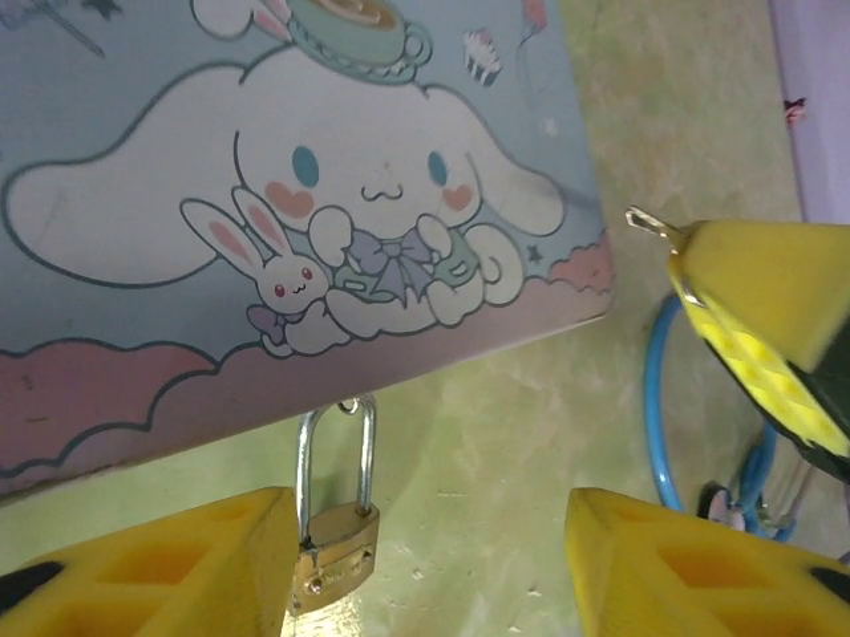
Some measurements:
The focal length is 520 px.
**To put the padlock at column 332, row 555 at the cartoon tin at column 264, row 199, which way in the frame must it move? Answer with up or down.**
up

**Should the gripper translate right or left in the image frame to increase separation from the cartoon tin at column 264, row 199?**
right

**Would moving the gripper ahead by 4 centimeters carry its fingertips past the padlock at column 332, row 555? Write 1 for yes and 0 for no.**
1

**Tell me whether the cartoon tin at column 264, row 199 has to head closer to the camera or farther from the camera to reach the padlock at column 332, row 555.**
farther

